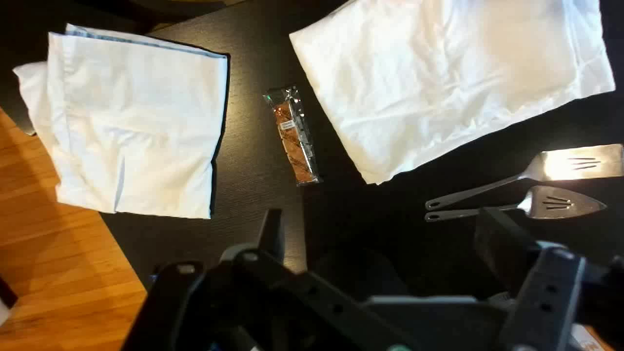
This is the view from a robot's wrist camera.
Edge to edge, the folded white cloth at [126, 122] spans 296 mm.
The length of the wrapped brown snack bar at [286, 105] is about 153 mm.
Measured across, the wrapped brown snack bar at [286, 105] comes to 41 mm.
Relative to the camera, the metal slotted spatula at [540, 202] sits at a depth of 580 mm.
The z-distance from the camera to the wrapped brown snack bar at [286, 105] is 535 mm.
